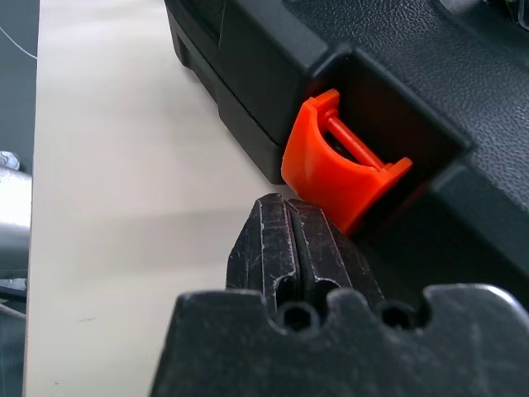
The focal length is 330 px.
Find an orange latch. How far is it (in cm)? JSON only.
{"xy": [339, 178], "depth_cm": 7.9}
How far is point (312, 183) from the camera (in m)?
0.085
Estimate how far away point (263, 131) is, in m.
0.105
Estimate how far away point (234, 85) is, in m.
0.106
